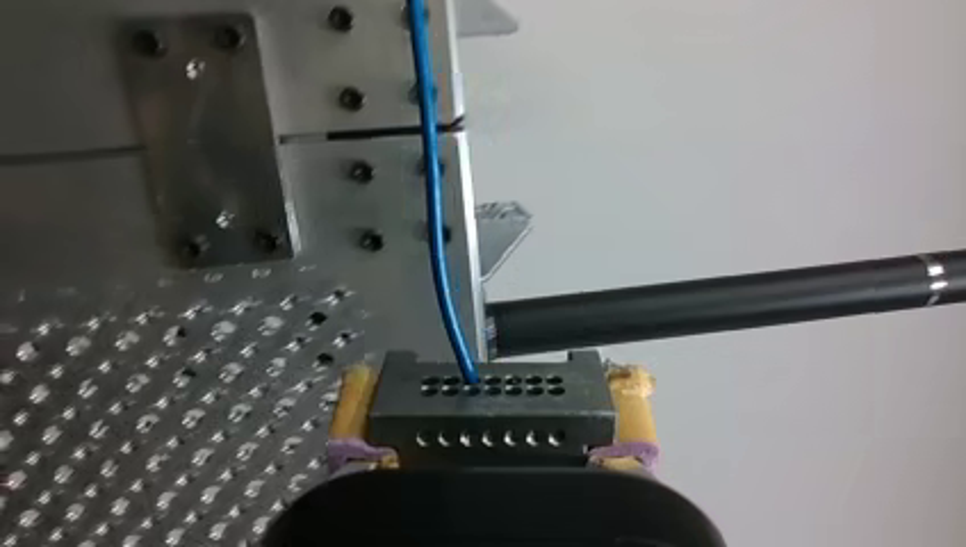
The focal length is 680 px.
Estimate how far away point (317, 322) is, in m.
0.310
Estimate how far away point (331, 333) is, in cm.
30.8
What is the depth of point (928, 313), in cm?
38.5
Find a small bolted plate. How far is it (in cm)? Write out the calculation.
Pixel: (190, 55)
Edge pixels: (144, 151), (272, 128)
Size in the image = sqrt((272 - 144)^2 + (151 - 128)^2) = 130 px
Physical size: about 5.1 cm
Depth = focal length * physical size / size in the image = 680 * 5.1 / 130 = 26.7 cm
